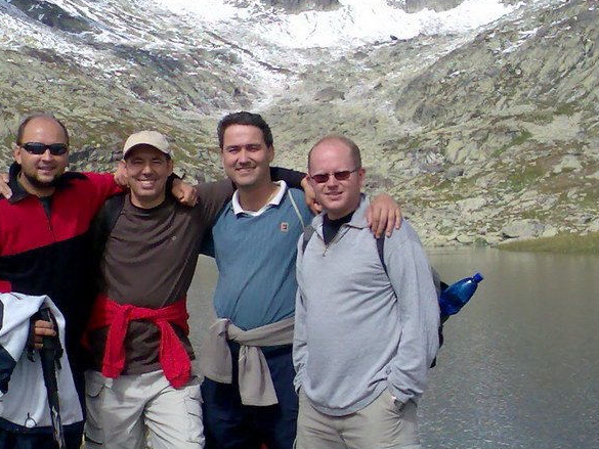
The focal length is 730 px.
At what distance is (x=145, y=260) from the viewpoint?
20.0ft

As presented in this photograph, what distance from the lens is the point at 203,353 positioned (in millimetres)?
6320

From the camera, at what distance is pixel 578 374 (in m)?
24.5

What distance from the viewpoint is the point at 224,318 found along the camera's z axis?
635cm

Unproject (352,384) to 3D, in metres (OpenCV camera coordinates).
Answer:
(0.39, 1.20, 5.55)

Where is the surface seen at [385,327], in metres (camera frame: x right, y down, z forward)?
(0.63, 0.77, 5.52)

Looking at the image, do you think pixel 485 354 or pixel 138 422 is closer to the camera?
pixel 138 422

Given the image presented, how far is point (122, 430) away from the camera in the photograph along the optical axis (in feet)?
20.0

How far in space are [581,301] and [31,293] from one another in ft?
131

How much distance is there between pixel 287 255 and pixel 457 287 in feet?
4.70

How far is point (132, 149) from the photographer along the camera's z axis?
5926 mm

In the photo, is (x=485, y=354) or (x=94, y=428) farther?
(x=485, y=354)

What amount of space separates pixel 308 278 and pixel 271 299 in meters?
0.58

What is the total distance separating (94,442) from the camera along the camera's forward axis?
6.09 m

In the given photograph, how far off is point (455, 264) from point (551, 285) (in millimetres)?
23975

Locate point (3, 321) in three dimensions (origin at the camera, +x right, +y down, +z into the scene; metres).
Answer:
(-2.20, 0.73, 5.23)

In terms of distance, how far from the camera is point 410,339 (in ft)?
17.6

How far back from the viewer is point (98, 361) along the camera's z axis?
6.07 metres

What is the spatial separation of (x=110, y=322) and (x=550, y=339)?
27.4 meters

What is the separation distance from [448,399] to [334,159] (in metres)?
17.2
